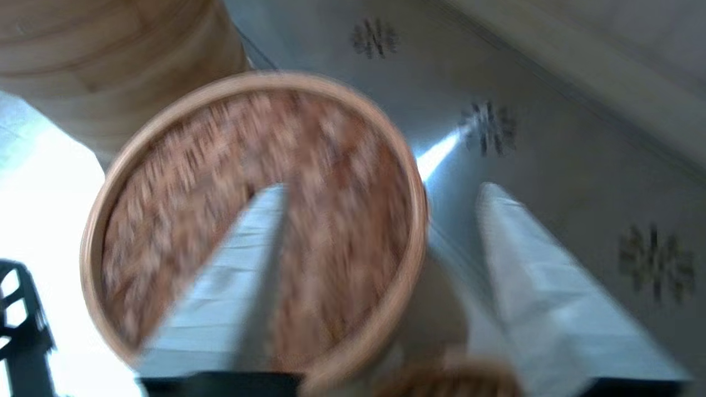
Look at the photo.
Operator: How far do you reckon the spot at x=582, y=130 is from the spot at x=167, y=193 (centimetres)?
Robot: about 50.8 cm
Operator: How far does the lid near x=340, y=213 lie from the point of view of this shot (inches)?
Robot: about 10.6 in
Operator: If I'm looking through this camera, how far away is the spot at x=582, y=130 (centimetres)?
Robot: about 48.0 cm
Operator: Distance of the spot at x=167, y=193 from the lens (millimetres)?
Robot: about 289 mm
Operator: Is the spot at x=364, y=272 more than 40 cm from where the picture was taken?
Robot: no
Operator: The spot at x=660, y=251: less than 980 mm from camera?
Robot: yes
